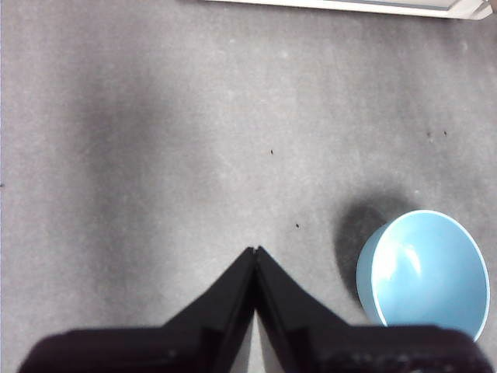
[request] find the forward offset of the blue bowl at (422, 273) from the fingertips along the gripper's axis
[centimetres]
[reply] About 17.9 centimetres, forward only.
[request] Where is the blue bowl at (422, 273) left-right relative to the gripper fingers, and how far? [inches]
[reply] Probably 6.4 inches to the right.
